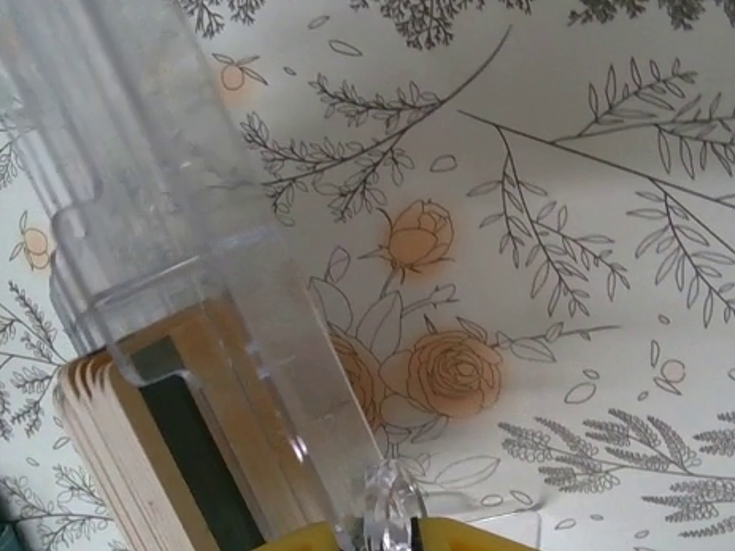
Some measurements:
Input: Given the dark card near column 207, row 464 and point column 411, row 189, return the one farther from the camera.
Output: The farther one is point column 411, row 189.
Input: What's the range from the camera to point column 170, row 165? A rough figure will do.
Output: The depth is 18 cm.
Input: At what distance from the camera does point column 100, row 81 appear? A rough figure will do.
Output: Depth: 17 cm.
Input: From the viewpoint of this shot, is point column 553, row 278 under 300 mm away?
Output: yes
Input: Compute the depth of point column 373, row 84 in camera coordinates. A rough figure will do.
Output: Roughly 16 cm from the viewpoint.
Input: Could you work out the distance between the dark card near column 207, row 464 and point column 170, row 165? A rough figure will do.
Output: About 10 cm, straight-line.
